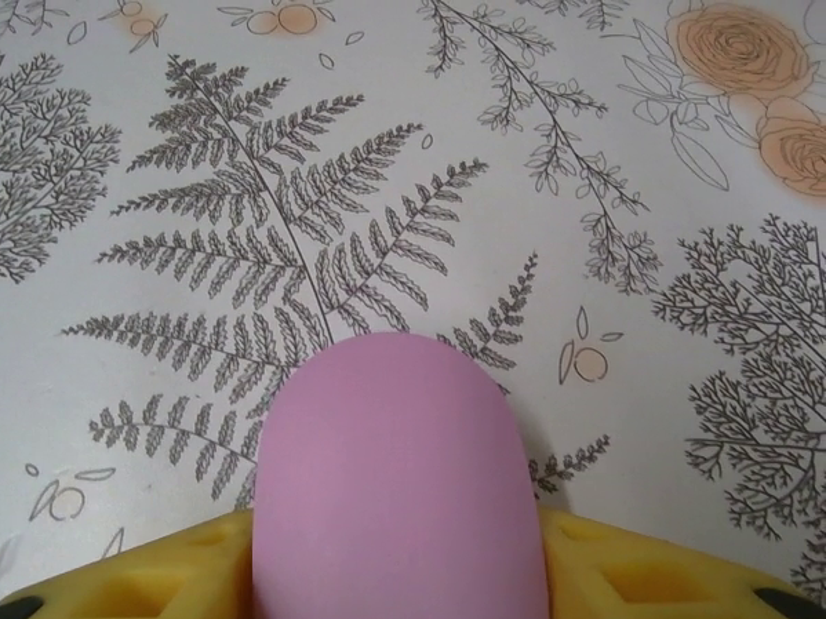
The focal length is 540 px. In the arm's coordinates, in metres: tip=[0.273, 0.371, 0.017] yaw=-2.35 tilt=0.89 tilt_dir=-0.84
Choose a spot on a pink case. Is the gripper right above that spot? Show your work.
Pink case: at (399, 469)
Going straight down, the gripper lands at: (395, 535)
Error right in the image ≈ -0.002 m
Error up in the image ≈ 0.006 m
Image right, in the arm's axes = (cos(yaw), sin(yaw)) = (cos(-2.35), sin(-2.35)) = (-0.703, -0.711)
Image up, in the arm's axes = (-sin(yaw), cos(yaw)) = (0.711, -0.703)
Move = error right × image right + error up × image up = -0.002 × (-0.703, -0.711) + 0.006 × (0.711, -0.703) = (0.006, -0.003) m
Target = tip + move = (0.273, 0.371) + (0.006, -0.003) = (0.279, 0.368) m
Length of the move = √(0.006² + (-0.003)²) = 0.007 m
Lined up (within 0.02 m)? 0.007 < 0.02, so yes
